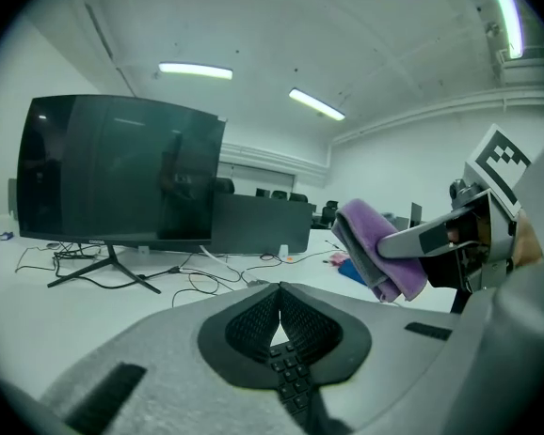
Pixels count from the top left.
Can you tell how far the cloth at (373, 253) is from the camera? Answer in metres.
=> 0.14 m
How much distance separates the camera from point (184, 204)? Answer in metres.
=> 0.34 m
Find the depth of point (228, 284). Answer in metres.
=> 0.37 m
distance from camera to point (277, 153)? Answer in metres.
=> 3.13 m
Where along the depth axis is point (332, 193), counting from the camera? Answer in metres.
=> 3.59 m
What's the distance from my viewpoint to point (355, 296)? Answer in metres.
=> 0.35 m
